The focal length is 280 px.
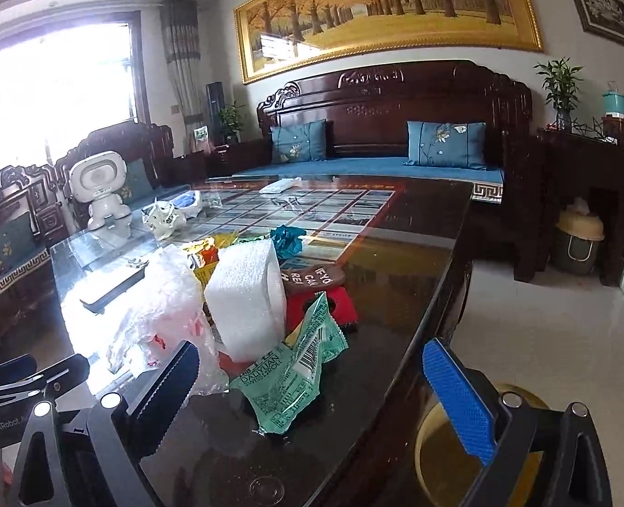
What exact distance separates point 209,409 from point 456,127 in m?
1.734

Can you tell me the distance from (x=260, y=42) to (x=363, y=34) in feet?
3.349

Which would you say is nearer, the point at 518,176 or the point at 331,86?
the point at 518,176

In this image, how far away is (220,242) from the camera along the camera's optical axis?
395 millimetres

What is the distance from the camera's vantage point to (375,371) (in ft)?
0.719

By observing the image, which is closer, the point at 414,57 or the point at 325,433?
the point at 325,433

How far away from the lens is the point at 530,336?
779mm

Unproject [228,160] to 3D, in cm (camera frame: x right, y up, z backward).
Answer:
(-61.6, 69.2, -194.5)

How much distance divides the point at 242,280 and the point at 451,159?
5.086 feet

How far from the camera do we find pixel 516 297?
3.234 ft

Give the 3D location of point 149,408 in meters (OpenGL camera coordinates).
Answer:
(-0.049, -0.046, -0.065)

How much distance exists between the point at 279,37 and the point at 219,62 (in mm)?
803

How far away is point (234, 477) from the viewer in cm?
14.1

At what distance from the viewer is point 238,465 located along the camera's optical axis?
150 mm

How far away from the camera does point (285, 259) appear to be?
42.8 cm

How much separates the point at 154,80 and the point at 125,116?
1.444 ft

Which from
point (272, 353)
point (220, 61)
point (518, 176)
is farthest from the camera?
point (220, 61)

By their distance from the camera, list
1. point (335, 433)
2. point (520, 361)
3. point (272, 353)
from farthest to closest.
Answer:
point (520, 361) → point (272, 353) → point (335, 433)

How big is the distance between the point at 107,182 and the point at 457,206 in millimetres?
1229

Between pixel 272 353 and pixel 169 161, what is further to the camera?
pixel 169 161

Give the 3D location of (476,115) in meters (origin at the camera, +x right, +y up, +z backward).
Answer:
(1.003, 0.854, -1.359)

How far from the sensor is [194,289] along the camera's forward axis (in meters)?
0.195

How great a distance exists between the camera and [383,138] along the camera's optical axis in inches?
70.07
